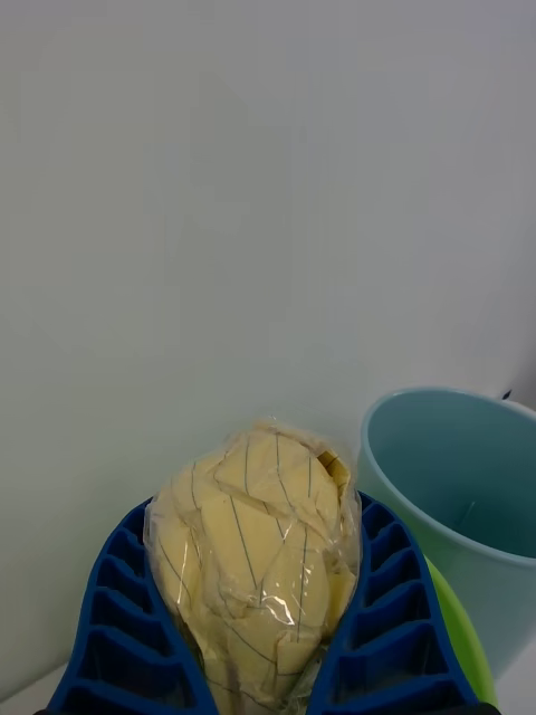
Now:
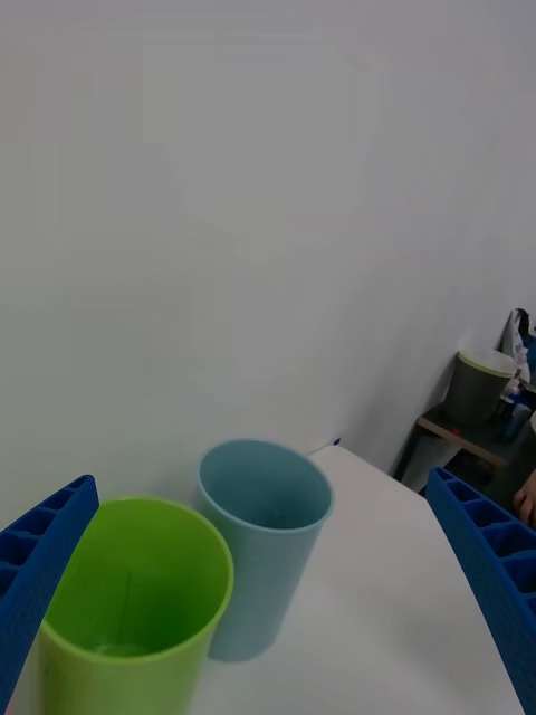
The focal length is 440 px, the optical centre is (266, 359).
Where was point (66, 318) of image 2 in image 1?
[137, 178]
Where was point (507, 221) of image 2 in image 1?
out of view
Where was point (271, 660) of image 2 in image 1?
out of view
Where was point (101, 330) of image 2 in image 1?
[196, 204]
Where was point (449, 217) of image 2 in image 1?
out of view
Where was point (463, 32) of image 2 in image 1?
out of view
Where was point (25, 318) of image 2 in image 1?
[63, 172]
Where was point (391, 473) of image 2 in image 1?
out of view
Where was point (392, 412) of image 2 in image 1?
out of view
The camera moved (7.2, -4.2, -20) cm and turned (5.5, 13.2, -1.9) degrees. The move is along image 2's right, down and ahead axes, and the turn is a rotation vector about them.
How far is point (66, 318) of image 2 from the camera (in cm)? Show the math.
Match in image 1: (137, 178)
Lens distortion: small
Without the rotation = (137, 178) rotated by (-5.5, -13.2, 1.9) degrees = (30, 205)
Disparity in y = 205 - 318 = -113 px
Pixels from centre = 205 - 359 = -154 px
Depth = (focal length * move down - pixels from centre * move ahead) / disparity = (440 * (-4.2) - (-154) * (-20)) / (-113) = (-1848 - 3080) / (-113) = -4928 / (-113) = 43.6 cm
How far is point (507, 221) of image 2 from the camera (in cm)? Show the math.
Match in image 1: out of view, so can't triangulate
Depth: about 139.0 cm
